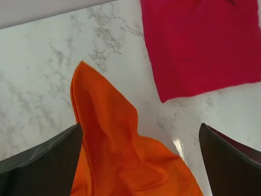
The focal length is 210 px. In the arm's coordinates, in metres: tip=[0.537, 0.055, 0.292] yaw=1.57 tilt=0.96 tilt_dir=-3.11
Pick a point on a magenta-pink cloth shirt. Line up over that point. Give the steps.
Magenta-pink cloth shirt: pixel (207, 31)
Where the gripper would land: (147, 123)
Offset right in the picture ≈ 0.115 m
Offset up in the picture ≈ 0.171 m
Picture right, in the arm's axes = (cos(yaw), sin(yaw)) = (cos(1.57), sin(1.57)) = (0.001, 1.000)
Picture up, in the arm's axes = (-sin(yaw), cos(yaw)) = (-1.000, 0.001)
Move = offset right × picture right + offset up × picture up = 0.115 × (0.001, 1.000) + 0.171 × (-1.000, 0.001) = (-0.171, 0.115) m
Goal = tip + move = (0.537, 0.055) + (-0.171, 0.115) = (0.366, 0.170) m
Length of the move = √((-0.171)² + 0.115²) = 0.206 m
Lined up to begin with (within 0.02 m)? 0.206 ≥ 0.02, so no
